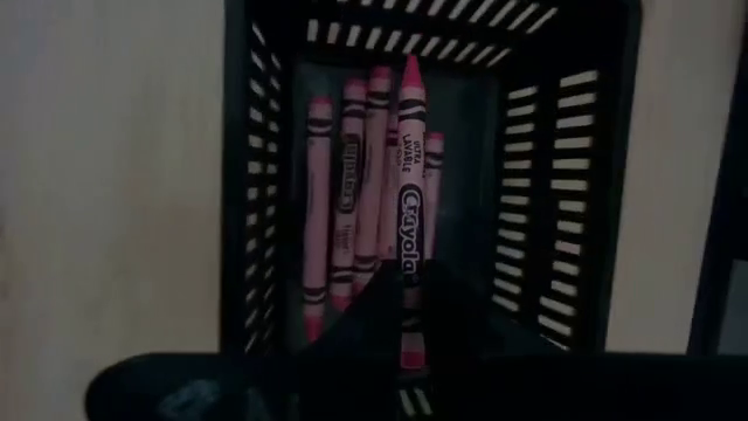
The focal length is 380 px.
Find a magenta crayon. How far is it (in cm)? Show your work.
Location: (354, 91)
Opposite edges: (340, 309), (355, 80)
Size in the image = √((355 - 340)² + (309 - 80)²) = 229 px
Real size ≈ 8.3 cm
Depth = focal length · real size / size in the image = 380 · 8.3 / 229 = 13.8 cm
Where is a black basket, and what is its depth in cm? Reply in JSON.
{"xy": [528, 62], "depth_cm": 13.5}
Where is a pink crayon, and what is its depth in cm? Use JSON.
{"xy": [320, 107], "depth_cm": 13.1}
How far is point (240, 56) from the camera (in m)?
0.09
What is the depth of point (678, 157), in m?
0.18
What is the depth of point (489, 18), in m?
0.12
